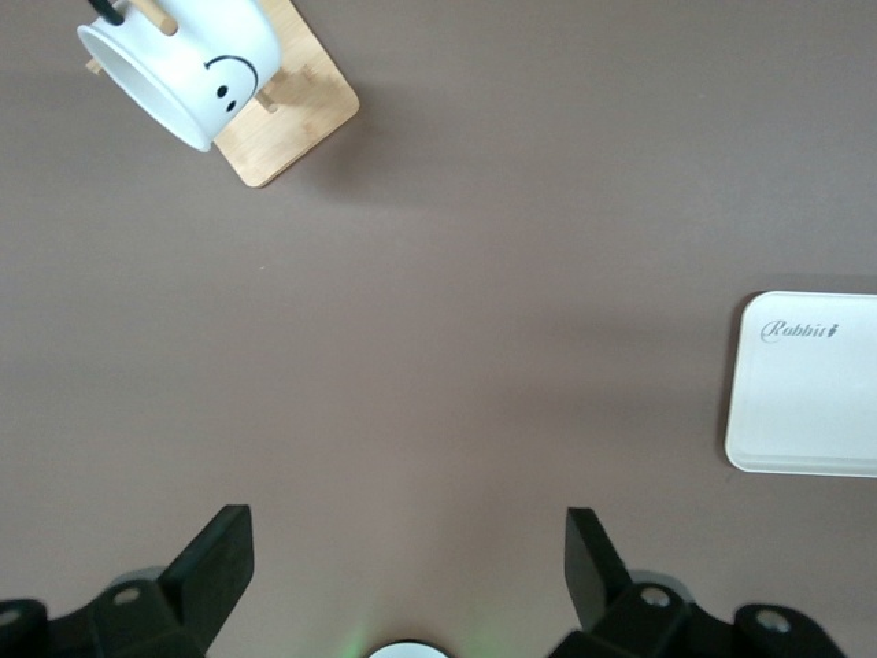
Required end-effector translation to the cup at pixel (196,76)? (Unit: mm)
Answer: 141 mm left, 206 mm up and 177 mm forward in the hand's frame.
